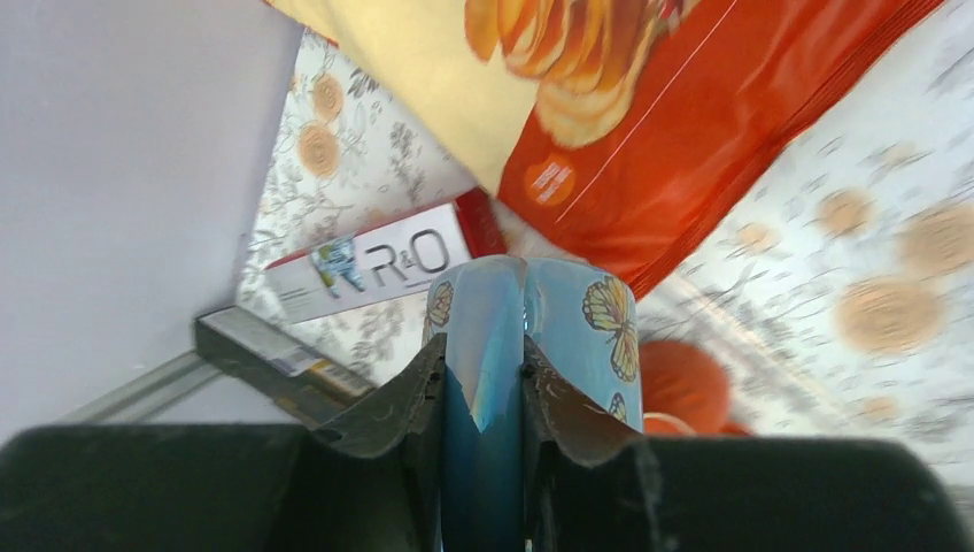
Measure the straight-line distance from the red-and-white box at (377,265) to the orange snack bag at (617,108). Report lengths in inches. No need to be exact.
7 inches
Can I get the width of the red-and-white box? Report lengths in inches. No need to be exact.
2 inches
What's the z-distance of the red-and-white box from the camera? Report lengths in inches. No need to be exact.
12 inches
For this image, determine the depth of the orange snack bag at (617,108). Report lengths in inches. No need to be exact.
9 inches
